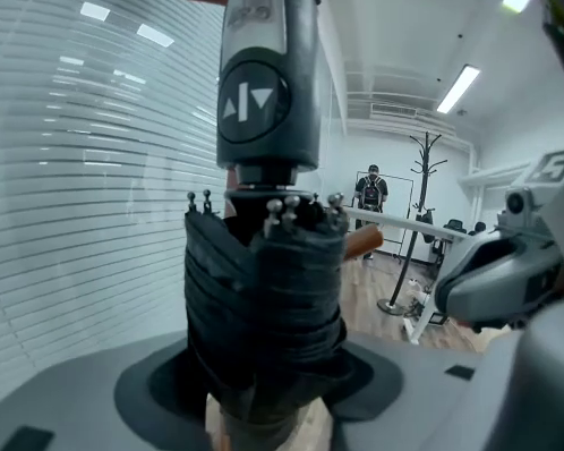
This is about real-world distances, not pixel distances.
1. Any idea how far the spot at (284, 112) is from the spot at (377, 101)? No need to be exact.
3.9 m
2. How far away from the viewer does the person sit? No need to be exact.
2.9 m
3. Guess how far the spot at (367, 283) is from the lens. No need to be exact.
2.0 m
